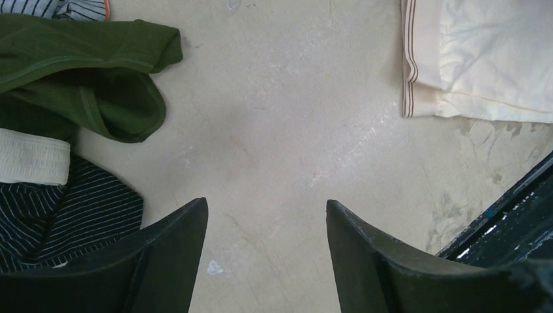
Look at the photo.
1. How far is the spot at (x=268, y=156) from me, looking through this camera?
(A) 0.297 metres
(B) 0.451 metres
A
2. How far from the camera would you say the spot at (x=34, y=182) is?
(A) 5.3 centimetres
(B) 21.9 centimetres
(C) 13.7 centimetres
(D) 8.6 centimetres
B
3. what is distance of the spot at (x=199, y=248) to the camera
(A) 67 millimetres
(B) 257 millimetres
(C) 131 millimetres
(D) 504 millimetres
C
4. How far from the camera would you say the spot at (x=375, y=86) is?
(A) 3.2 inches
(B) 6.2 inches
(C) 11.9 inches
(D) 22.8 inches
C
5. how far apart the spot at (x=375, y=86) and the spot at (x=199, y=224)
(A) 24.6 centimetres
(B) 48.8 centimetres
A
